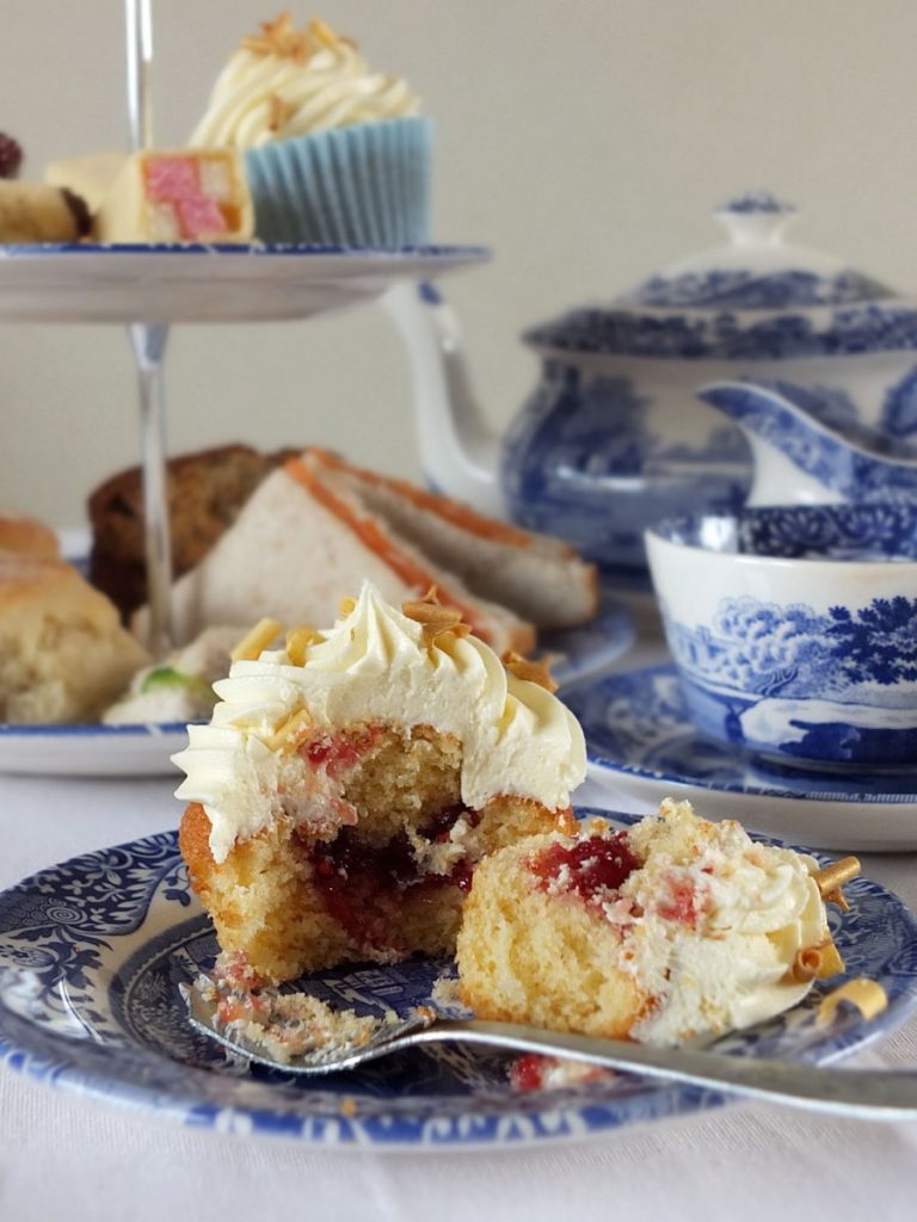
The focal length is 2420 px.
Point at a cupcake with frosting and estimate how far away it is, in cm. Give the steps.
Position in the image: (321, 141)
Edge pixels: (239, 50), (422, 244)
Size in the image = √((422 − 239)² + (244 − 50)²) = 267 px
True size ≈ 6.9 cm
Distance = focal length × true size ÷ size in the image = 2420 × 6.9 ÷ 267 = 62.5 cm
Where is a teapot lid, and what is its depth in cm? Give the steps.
Position in the image: (756, 269)
Edge pixels: (619, 298), (887, 289)
Size in the image = √((887 − 619)² + (298 − 289)²) = 268 px
True size ≈ 8.0 cm
Distance = focal length × true size ÷ size in the image = 2420 × 8.0 ÷ 268 = 72.2 cm
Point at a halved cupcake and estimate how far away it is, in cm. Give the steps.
Position in the image: (645, 931)
Edge pixels: (461, 938), (824, 920)
Size in the image = √((824 − 461)² + (938 − 920)²) = 363 px
True size ≈ 6.4 cm
Distance = focal length × true size ÷ size in the image = 2420 × 6.4 ÷ 363 = 42.7 cm
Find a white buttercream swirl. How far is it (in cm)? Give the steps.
Position in the image: (377, 693)
Edge pixels: (191, 729), (565, 708)
Size in the image = √((565 − 191)² + (729 − 708)²) = 375 px
True size ≈ 7.3 cm
Distance = focal length × true size ÷ size in the image = 2420 × 7.3 ÷ 375 = 47.1 cm
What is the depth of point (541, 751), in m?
0.469
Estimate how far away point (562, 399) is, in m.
0.732
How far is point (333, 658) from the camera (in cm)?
46.7
